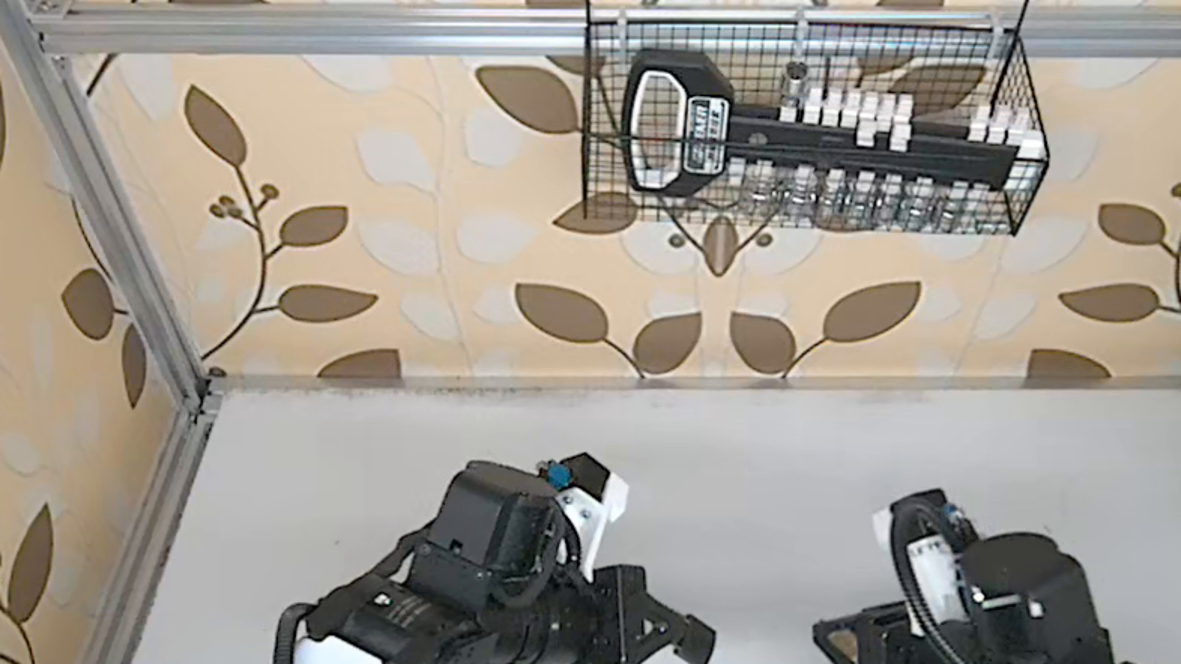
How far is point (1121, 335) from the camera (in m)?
1.213
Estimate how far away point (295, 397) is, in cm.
123.7
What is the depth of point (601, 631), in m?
0.705
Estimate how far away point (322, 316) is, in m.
1.208
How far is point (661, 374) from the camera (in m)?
1.266
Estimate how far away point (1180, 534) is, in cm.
110.4
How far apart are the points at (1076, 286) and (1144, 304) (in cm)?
8.9
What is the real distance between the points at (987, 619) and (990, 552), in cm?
4.3
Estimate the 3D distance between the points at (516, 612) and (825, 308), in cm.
65.5
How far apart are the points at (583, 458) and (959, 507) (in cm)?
25.1
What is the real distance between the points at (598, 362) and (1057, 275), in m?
0.495
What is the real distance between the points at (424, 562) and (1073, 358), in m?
0.885
